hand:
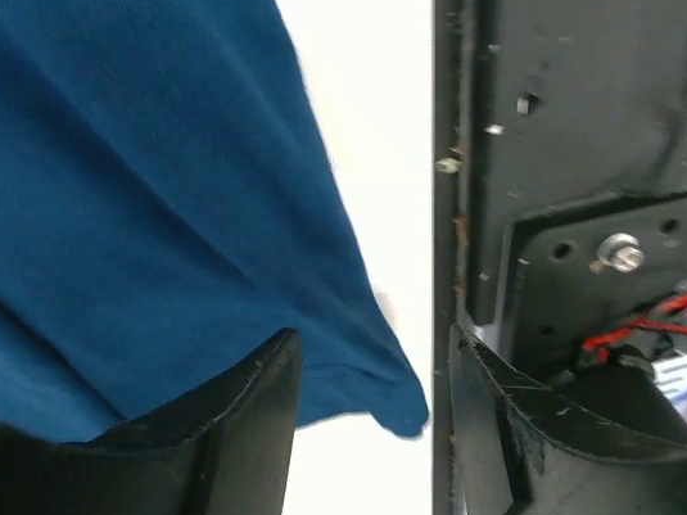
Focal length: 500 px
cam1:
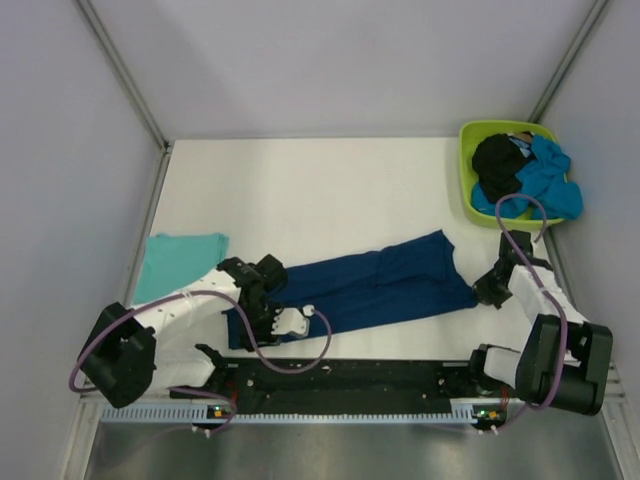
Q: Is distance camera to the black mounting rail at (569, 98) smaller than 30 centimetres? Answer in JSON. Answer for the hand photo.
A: {"answer": true}
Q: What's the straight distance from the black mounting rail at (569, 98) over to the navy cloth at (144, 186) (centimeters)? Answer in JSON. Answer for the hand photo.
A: {"answer_cm": 12.1}
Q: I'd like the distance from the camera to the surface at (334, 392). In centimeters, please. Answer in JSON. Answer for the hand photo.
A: {"answer_cm": 20.0}
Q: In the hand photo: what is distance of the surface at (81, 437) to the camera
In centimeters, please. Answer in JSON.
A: {"answer_cm": 18.1}
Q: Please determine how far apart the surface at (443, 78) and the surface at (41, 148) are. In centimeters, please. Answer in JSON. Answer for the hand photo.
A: {"answer_cm": 10.3}
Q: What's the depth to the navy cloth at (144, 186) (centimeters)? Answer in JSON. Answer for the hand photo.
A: {"answer_cm": 13.7}
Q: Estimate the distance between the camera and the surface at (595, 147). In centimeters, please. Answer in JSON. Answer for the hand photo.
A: {"answer_cm": 15.3}
